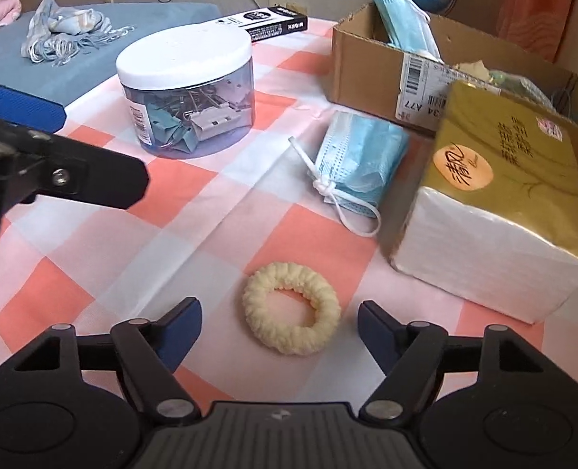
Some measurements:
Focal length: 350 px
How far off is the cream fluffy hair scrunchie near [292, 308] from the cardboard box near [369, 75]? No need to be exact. approx 7 inches
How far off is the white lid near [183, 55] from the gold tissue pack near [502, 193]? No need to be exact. approx 8 inches
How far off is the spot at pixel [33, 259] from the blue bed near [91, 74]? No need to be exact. approx 23 inches
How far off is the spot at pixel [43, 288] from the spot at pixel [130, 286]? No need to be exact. approx 2 inches
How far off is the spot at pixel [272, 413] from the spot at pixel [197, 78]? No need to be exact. approx 8 inches
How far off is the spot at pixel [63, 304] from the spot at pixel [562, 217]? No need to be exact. approx 10 inches
